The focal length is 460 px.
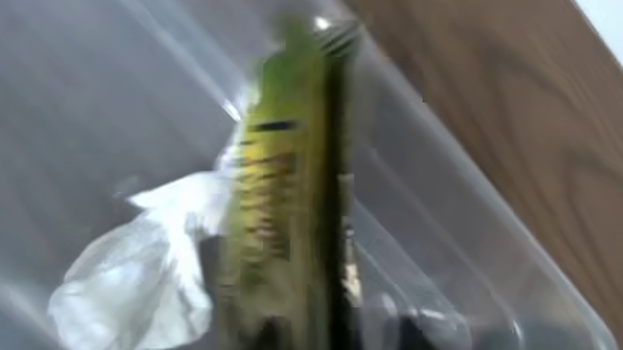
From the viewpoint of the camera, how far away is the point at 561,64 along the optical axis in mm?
298

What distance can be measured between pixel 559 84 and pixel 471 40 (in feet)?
0.24

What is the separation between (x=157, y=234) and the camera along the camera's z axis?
18.1 cm

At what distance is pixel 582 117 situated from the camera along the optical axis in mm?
297

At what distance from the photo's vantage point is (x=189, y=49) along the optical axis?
21.5 centimetres

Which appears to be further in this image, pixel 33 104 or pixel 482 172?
pixel 482 172

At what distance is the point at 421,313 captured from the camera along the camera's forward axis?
0.23 m

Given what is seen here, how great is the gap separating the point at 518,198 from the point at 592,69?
4.69 inches

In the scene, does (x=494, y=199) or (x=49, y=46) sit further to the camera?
(x=494, y=199)

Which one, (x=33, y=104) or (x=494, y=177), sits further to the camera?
(x=494, y=177)

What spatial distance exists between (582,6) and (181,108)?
282 millimetres

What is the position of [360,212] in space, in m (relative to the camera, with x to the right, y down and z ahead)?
(0.025, 0.019, 0.231)

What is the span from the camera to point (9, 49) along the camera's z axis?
0.19 meters

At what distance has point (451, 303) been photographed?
240mm

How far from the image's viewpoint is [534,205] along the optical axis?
27.1 centimetres

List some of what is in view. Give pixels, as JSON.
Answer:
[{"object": "crumpled white tissue", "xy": [140, 273]}, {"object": "green-and-orange snack wrapper", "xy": [276, 191]}]

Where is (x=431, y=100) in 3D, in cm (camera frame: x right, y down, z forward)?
(6.8, -4.2, 25.8)

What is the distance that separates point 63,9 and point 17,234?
9.5cm
